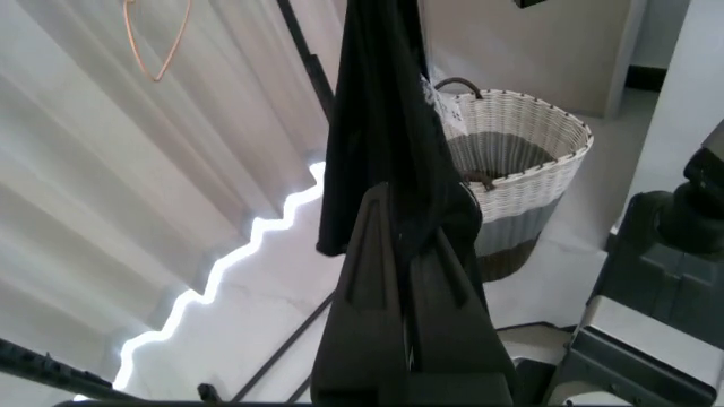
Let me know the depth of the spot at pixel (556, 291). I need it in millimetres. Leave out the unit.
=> 1009
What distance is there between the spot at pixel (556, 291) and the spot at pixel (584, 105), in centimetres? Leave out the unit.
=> 79
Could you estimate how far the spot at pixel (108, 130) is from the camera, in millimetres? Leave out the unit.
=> 1041
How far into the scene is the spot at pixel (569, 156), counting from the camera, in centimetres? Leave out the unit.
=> 74
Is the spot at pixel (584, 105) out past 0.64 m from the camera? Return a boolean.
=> true
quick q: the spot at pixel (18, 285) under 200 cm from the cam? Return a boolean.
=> true
